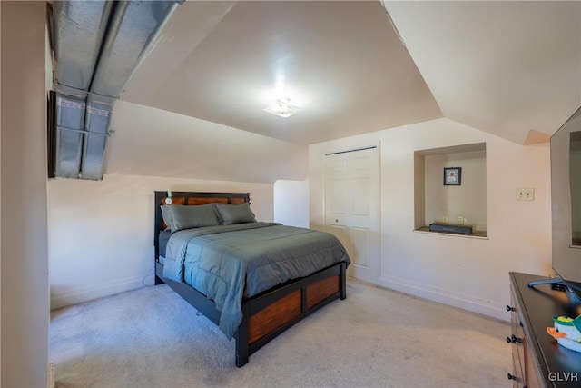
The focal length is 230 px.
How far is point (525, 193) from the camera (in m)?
2.229
